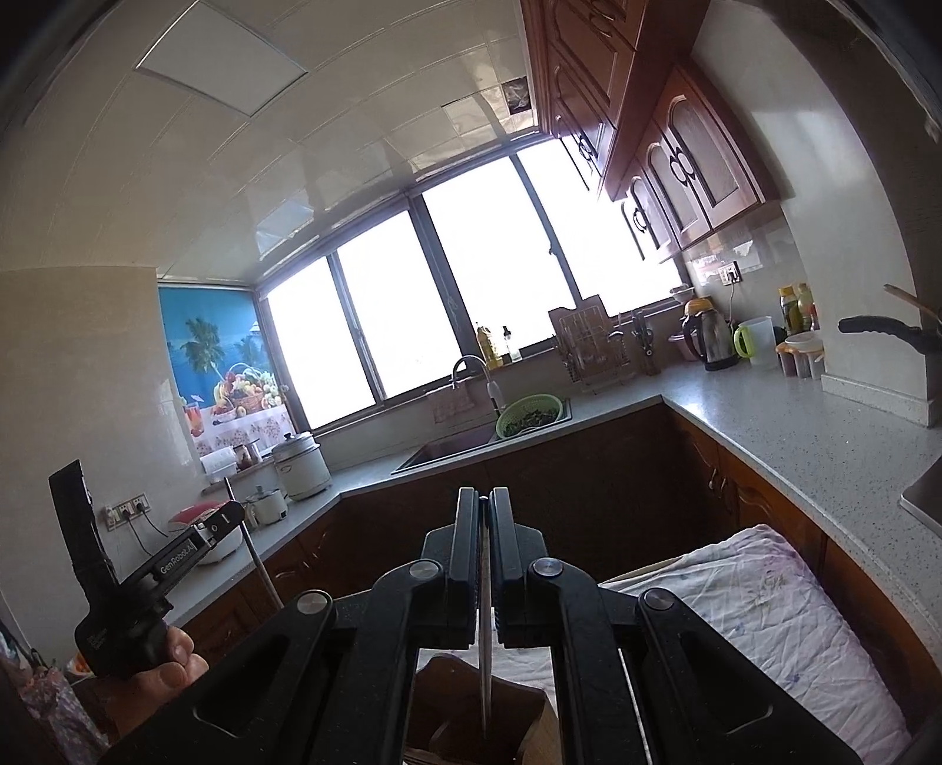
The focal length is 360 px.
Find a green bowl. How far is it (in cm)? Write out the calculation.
Location: (508, 423)
Edges: (496, 426), (561, 401)
Apparent size = √((561 - 496)² + (426 - 401)²) = 70 px
Real size ≈ 31.4 cm
Distance = focal length · real size / apparent size = 360 · 31.4 / 70 = 161.5 cm
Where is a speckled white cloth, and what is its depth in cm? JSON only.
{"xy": [750, 585], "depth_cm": 32.5}
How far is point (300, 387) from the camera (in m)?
2.39
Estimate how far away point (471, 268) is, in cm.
201.1
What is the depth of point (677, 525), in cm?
122.5
